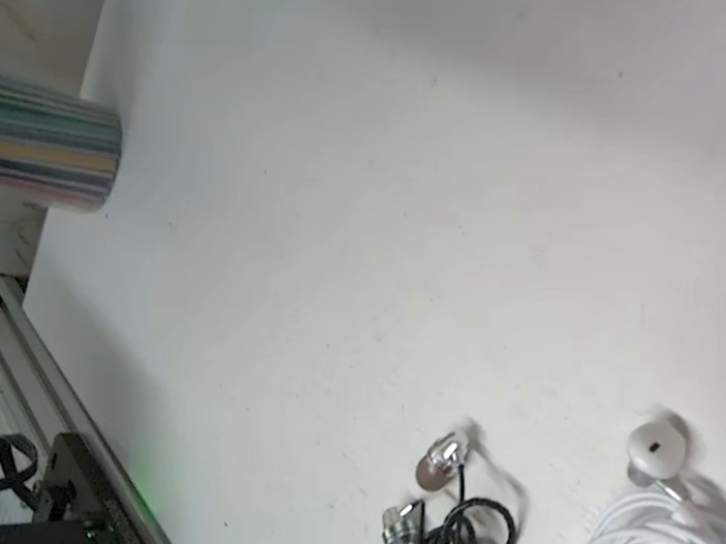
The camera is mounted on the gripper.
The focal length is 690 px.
Measure the surface at (422, 373) to the surface at (371, 19), straight line.
A. 92 mm
B. 148 mm
Answer: B
What's the distance between the surface at (112, 131) and the surface at (289, 502)?
A. 178 mm
B. 288 mm
C. 465 mm
Answer: B
Give the depth of the surface at (652, 339) relative to the camera.
A. 384 mm
B. 808 mm
C. 87 mm
D. 182 mm
Answer: D
How far back from the lens is the surface at (289, 502)?
A. 309 mm
B. 162 mm
C. 44 mm
D. 85 mm
Answer: A
